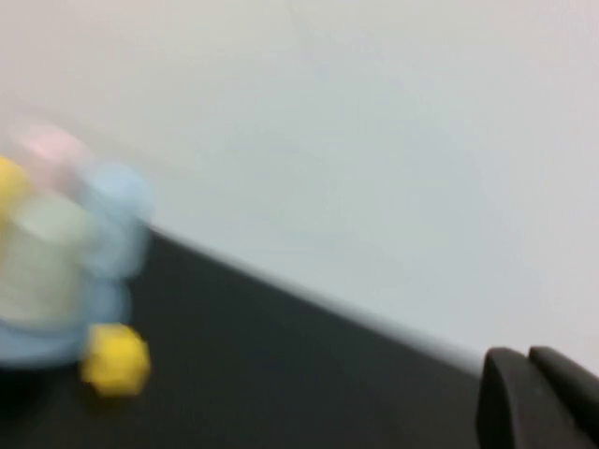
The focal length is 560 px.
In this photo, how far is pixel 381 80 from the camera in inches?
19.56

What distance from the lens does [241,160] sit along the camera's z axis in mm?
542

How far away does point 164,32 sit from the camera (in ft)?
1.597

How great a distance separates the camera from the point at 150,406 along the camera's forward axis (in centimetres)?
43.0

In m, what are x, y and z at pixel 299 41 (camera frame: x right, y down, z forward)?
(0.007, -0.162, 0.487)

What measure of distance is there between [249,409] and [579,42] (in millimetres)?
411

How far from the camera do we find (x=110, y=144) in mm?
542

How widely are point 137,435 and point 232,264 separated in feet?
0.766

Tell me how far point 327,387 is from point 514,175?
0.262m

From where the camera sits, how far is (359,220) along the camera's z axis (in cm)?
56.5

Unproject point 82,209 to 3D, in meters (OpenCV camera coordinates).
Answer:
(-0.146, -0.015, 0.397)

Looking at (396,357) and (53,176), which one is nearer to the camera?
(53,176)

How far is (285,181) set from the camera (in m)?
0.549

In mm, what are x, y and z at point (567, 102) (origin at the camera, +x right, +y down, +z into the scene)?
(238, -111, 494)

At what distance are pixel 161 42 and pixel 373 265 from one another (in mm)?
295

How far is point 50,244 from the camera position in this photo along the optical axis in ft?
1.209

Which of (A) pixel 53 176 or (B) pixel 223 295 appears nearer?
(A) pixel 53 176

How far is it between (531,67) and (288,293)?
32.1 cm

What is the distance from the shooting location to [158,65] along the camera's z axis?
501 millimetres

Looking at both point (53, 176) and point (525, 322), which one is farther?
point (525, 322)

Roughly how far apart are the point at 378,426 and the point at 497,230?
21.8 centimetres
